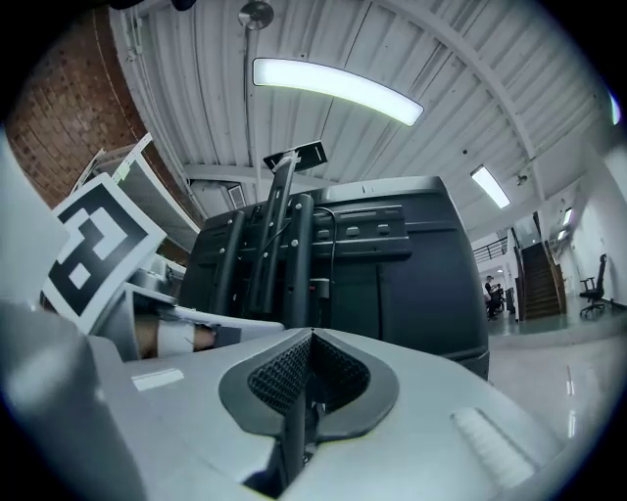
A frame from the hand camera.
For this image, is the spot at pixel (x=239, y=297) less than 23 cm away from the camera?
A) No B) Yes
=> A) No
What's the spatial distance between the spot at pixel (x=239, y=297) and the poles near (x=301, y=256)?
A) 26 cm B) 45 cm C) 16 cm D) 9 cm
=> A) 26 cm
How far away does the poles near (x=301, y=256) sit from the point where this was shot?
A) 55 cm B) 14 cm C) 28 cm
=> C) 28 cm
